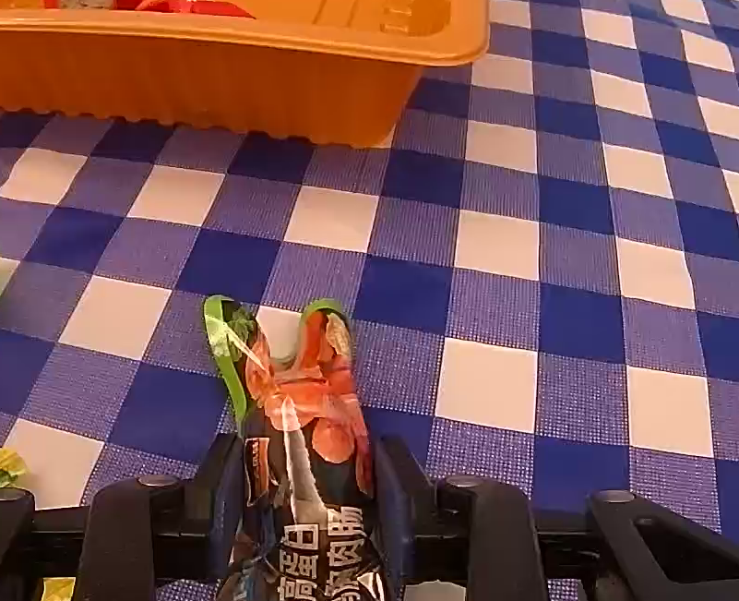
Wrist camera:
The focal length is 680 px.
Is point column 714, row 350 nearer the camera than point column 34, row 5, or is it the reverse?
point column 714, row 350
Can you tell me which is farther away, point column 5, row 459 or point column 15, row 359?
point column 15, row 359
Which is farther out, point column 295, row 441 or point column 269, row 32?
point column 269, row 32
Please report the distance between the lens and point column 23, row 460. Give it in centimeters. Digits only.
16.3
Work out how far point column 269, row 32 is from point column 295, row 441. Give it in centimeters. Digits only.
12.2
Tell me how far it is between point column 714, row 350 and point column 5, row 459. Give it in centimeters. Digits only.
21.3
